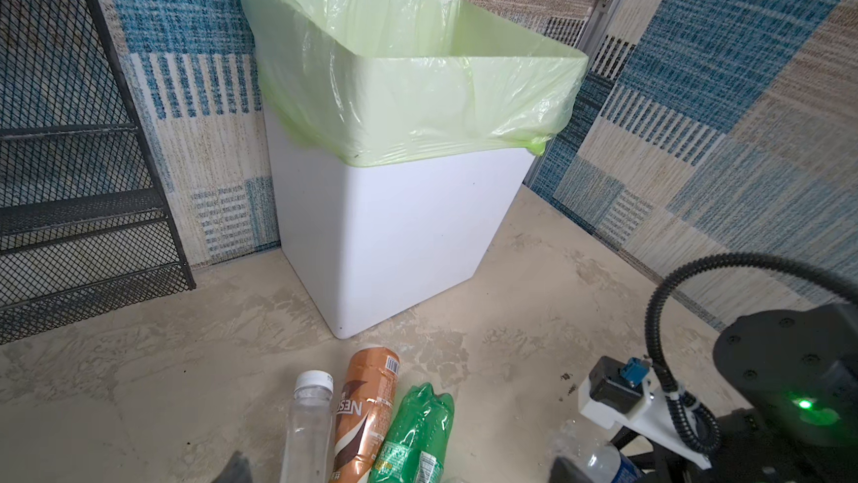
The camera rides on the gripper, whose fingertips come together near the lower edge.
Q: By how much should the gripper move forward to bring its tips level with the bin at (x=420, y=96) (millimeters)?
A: 217 mm
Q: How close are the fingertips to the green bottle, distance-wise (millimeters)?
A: 265 mm
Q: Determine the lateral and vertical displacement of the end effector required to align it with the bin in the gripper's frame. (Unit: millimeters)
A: 19 mm right, then 93 mm up
